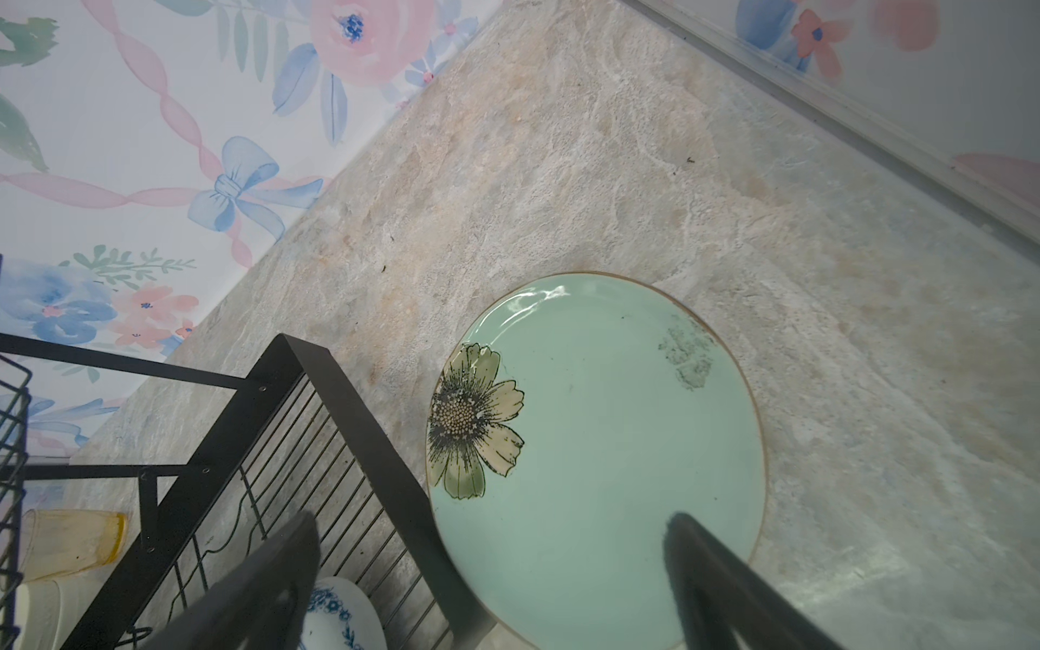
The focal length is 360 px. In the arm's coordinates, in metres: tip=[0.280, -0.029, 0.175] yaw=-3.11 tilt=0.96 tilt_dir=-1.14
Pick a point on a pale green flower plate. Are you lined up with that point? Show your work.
Pale green flower plate: pixel (593, 429)
Spot straight below the gripper: (609, 505)
Offset right in the picture ~ -0.004 m
Offset up in the picture ~ 0.039 m
Picture right, in the arm's axes = (cos(yaw), sin(yaw)) = (cos(-3.11), sin(-3.11)) = (-1.000, -0.032)
Picture up, in the arm's axes = (-sin(yaw), cos(yaw)) = (0.032, -1.000)
Move = offset right * picture right + offset up * picture up = -0.004 * (-1.000, -0.032) + 0.039 * (0.032, -1.000) = (0.005, -0.039) m
New position = tip + move = (0.280, -0.029) + (0.005, -0.039) = (0.285, -0.068) m
Distance to move = sqrt(0.005**2 + (-0.039)**2) = 0.039 m
Lined up (within 0.02 m)? 0.039 >= 0.02, so no
